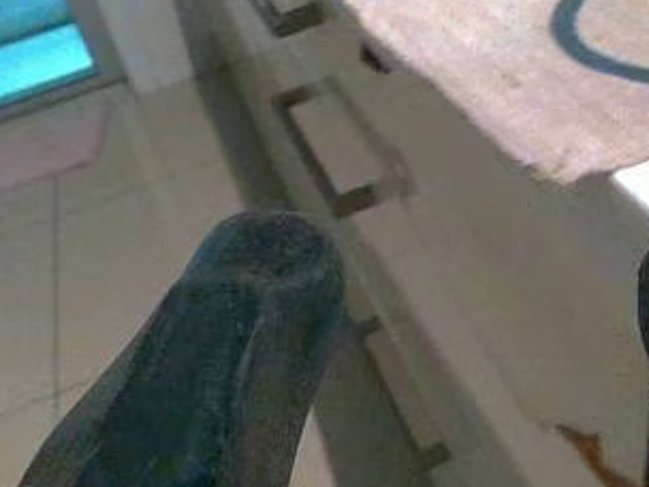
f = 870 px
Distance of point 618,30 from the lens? about 19.9 cm
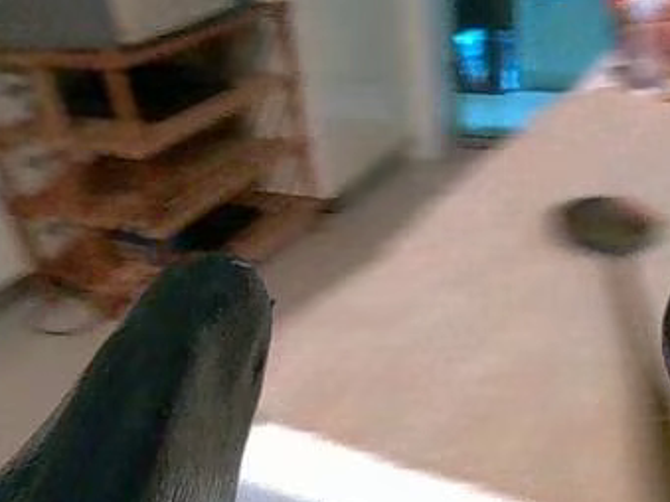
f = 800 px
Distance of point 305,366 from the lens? about 27.2 cm
